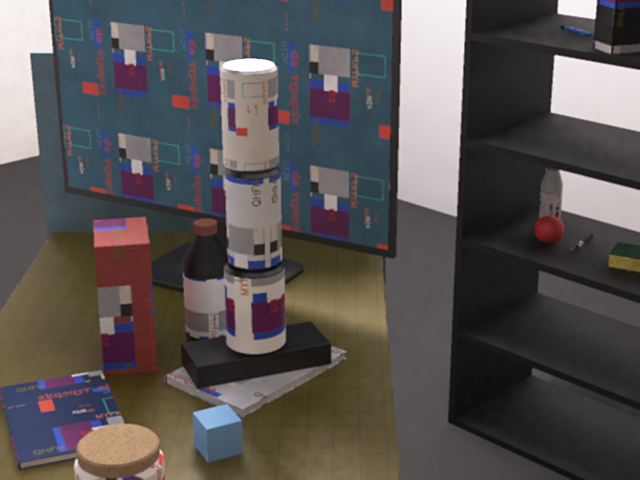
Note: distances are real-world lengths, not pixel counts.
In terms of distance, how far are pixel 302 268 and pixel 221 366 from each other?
38.9 centimetres

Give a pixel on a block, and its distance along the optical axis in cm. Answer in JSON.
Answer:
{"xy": [217, 433], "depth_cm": 126.1}

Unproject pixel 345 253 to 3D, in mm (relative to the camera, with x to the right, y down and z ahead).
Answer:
(41, 22, 1845)

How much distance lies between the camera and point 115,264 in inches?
55.35

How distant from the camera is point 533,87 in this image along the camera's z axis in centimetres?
252.3

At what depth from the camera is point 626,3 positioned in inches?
82.37

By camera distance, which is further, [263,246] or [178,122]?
[178,122]

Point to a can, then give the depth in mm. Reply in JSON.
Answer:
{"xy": [254, 219], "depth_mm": 1357}

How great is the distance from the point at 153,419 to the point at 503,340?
1302mm

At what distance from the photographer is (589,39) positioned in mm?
2247

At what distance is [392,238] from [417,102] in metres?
2.413

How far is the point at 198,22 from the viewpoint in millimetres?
1631

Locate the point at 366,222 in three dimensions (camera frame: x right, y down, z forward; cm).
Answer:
(6.5, -2.4, 159.7)

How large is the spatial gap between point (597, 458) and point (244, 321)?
1.334 m

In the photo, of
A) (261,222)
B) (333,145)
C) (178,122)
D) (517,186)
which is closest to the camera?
(261,222)

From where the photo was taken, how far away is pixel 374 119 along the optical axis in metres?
1.539

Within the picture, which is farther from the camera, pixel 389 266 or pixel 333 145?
pixel 389 266

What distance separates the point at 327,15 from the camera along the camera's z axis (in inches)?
60.02

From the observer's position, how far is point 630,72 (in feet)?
10.908
